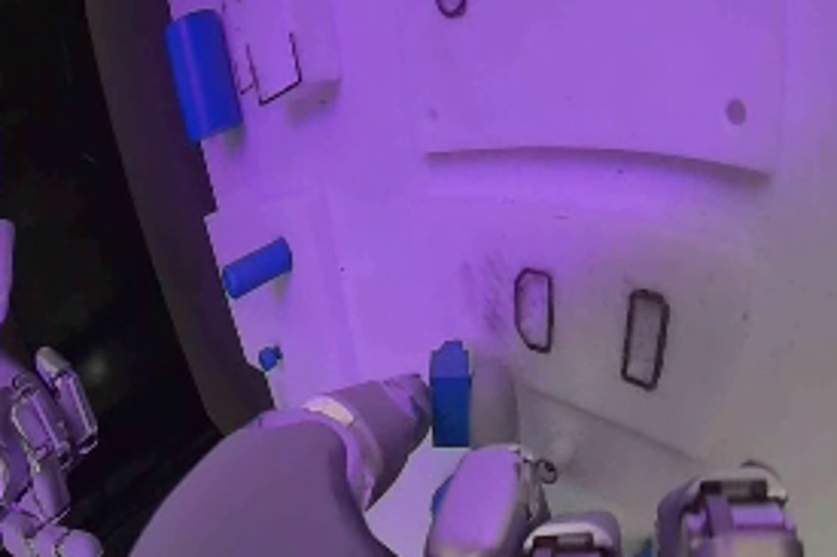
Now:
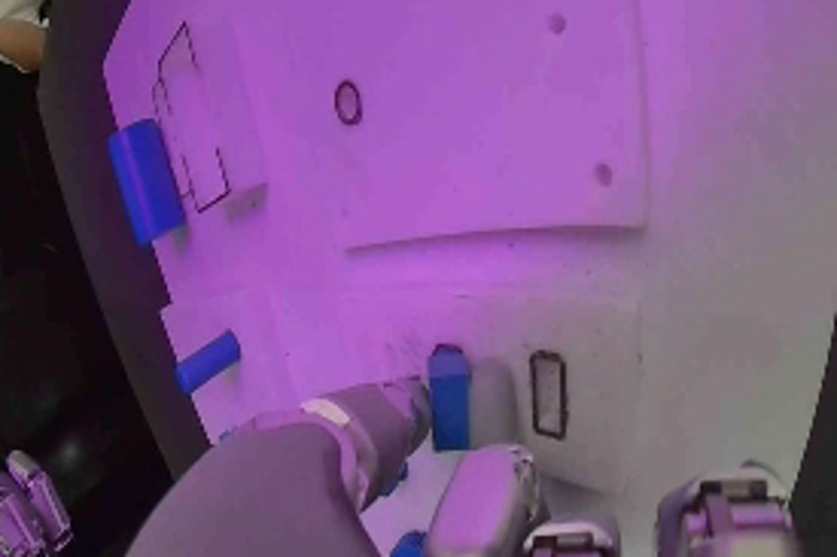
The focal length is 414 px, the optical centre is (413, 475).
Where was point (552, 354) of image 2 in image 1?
[654, 295]
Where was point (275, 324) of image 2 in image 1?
[334, 234]
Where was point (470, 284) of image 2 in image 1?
[569, 207]
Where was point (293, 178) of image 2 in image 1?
[373, 75]
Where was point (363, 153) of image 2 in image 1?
[462, 51]
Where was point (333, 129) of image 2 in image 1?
[430, 21]
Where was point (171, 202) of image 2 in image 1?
[227, 99]
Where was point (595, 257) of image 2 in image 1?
[711, 199]
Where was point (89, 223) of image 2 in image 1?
[134, 129]
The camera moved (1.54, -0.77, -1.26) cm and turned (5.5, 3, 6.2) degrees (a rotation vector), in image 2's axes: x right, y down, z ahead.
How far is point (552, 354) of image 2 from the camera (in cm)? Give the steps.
Same point in image 1: (654, 295)
Lens distortion: too large to triangulate
Depth by eye: about 11.7 cm
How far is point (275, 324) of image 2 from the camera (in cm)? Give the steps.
Same point in image 1: (334, 234)
Lens distortion: too large to triangulate
Depth by eye: about 21.2 cm
